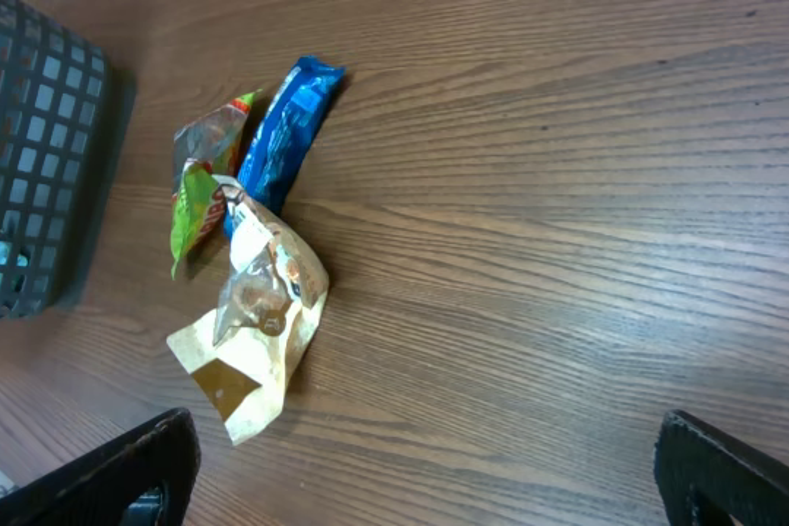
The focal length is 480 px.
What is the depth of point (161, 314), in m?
0.531
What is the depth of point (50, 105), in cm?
52.8
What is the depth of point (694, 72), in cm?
29.7
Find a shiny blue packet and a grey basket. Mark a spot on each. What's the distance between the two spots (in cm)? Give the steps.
Shiny blue packet: at (287, 132), depth ≈ 43.1 cm
Grey basket: at (37, 73), depth ≈ 51.3 cm
Gap across the image ≈ 31.1 cm
Depth gap = 51.3 − 43.1 = 8.2 cm
Total distance = √(gap across the image² + depth gap²) = √(31.1² + 8.2²) = 32.2 cm
